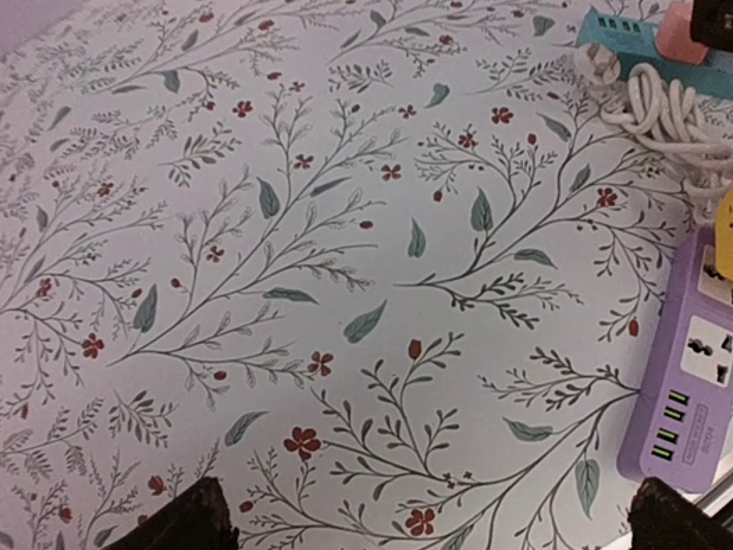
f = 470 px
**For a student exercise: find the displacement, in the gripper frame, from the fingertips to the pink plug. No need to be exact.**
Right by 189 mm, then up by 119 mm, then forward by 288 mm.

